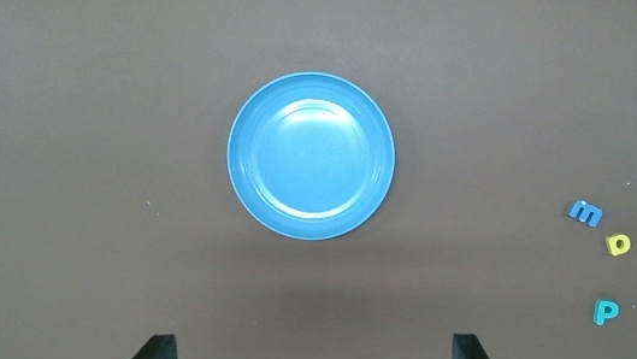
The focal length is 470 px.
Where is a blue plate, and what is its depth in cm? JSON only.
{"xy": [311, 151], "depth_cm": 56.7}
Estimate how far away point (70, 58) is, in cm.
57.5
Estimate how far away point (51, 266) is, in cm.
59.4
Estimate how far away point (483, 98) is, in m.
0.565
